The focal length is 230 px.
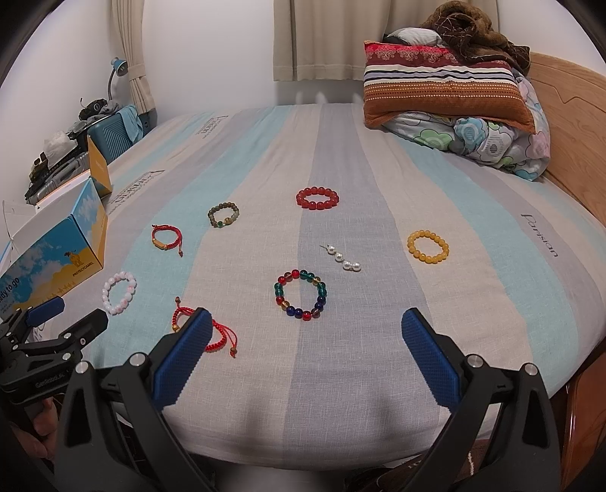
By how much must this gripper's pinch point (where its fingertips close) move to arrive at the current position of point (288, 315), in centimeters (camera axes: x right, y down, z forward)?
(-2.4, 3.7, 11.3)

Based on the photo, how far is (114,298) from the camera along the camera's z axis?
246 mm

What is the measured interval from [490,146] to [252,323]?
0.826 meters

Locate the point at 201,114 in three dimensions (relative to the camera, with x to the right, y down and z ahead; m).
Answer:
(-0.606, -0.747, 1.058)

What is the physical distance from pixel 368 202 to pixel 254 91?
1.080 meters

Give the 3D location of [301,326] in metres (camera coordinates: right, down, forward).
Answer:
(-0.008, 0.083, 0.232)

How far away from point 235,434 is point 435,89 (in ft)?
3.115

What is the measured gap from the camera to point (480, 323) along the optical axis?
0.700 feet

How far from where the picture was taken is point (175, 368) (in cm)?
6.7

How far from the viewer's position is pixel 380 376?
188 mm

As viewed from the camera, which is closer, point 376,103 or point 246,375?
point 246,375

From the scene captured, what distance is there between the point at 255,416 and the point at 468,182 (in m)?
0.644

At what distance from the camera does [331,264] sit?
0.970ft

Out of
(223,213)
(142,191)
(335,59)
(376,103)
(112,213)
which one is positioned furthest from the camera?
(335,59)

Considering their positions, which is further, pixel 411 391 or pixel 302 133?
pixel 302 133

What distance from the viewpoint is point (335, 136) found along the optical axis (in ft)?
2.400

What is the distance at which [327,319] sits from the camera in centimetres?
23.8

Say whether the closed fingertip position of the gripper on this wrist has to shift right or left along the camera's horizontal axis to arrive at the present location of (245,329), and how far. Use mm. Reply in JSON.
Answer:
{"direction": "left", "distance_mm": 69}

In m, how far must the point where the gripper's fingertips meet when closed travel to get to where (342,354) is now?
0.108

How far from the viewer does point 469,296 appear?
0.800 ft

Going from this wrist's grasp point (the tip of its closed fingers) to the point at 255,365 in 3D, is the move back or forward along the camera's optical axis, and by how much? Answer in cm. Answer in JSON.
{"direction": "forward", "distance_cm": 7.1}

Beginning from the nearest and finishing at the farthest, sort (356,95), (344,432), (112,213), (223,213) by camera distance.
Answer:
(344,432), (223,213), (112,213), (356,95)

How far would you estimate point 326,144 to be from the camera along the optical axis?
0.673 meters

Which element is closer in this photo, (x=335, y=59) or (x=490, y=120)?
(x=490, y=120)

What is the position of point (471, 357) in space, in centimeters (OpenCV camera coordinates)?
(5.9, 4.0, 6.3)

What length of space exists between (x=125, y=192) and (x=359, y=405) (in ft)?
2.450

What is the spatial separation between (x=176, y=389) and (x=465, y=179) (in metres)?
0.676
